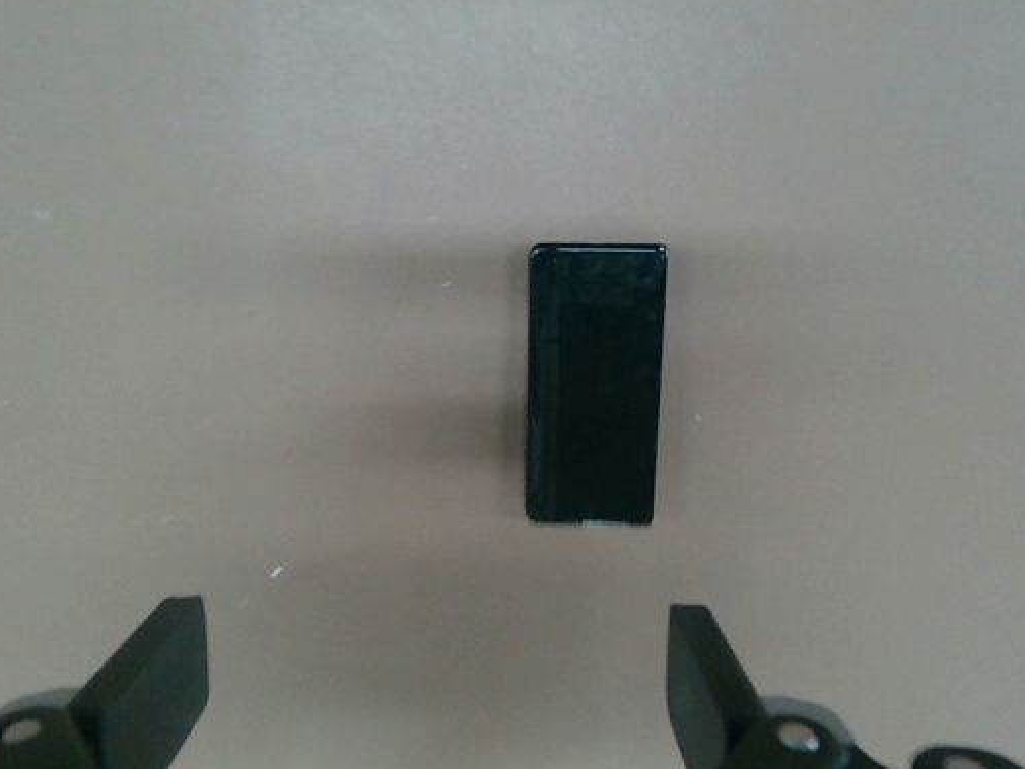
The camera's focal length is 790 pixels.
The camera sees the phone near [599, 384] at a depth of 0.416m.
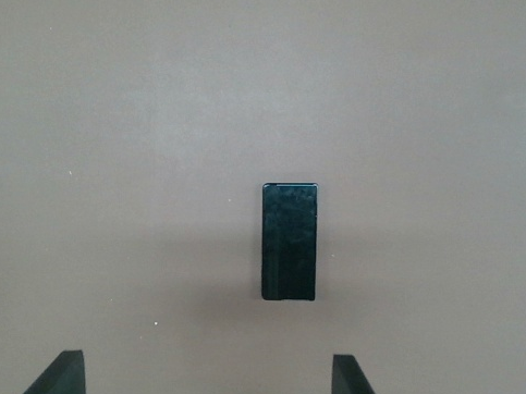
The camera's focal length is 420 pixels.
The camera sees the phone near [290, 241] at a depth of 0.549m.
